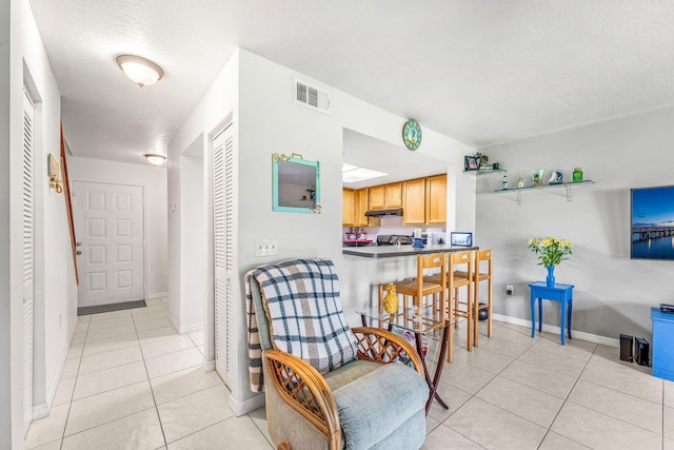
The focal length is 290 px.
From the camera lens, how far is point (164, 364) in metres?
2.70

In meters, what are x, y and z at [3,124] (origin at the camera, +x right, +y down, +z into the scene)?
(-1.34, -0.40, 1.16)

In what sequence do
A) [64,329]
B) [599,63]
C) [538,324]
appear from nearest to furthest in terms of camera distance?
1. [599,63]
2. [64,329]
3. [538,324]

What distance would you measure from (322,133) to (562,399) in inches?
108

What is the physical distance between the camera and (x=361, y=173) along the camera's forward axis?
4699 mm

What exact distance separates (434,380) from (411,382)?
0.61 meters

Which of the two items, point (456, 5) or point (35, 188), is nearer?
point (456, 5)

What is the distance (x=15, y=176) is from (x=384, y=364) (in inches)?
81.5

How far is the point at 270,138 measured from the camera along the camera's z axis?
2061 millimetres

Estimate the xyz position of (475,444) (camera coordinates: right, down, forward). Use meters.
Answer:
(0.82, 1.29, 1.70)

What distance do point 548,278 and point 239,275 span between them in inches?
134

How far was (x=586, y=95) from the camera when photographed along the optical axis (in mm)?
2590

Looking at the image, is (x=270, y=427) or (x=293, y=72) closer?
(x=270, y=427)

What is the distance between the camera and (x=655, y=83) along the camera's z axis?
7.82 ft

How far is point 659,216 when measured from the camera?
278 cm

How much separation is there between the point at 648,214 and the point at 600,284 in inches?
33.1

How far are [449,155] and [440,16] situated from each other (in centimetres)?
227

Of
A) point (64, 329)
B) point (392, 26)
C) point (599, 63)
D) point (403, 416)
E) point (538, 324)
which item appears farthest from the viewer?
point (538, 324)

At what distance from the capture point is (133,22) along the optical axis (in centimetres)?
169

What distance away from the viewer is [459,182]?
389 cm

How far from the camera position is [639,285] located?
9.64ft

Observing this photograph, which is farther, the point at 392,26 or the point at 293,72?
the point at 293,72

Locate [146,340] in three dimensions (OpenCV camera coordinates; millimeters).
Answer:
(-2142, 1305, 3240)
